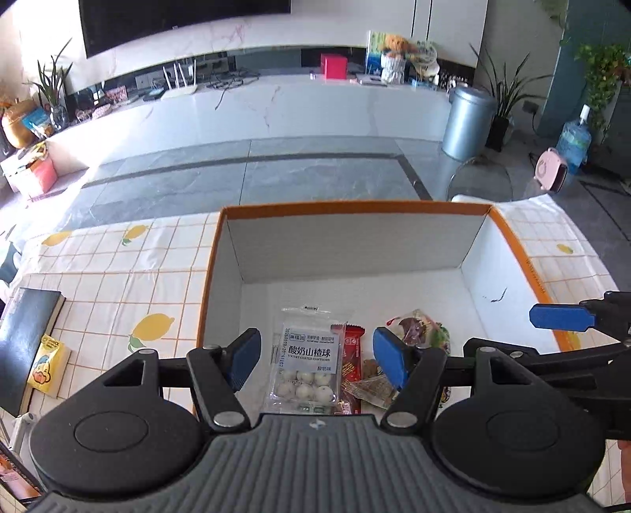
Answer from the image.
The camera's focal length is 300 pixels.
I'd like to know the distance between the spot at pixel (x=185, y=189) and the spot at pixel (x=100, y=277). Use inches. 36.6 inches.
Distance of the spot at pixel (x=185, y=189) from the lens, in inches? 45.8 inches.
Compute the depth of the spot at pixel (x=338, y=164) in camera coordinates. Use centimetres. 128.8 centimetres.
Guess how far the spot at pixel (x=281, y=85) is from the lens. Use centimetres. 124.5 centimetres.
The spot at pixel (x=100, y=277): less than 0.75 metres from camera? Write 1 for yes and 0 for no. 1
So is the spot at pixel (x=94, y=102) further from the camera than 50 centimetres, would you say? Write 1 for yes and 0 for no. 1
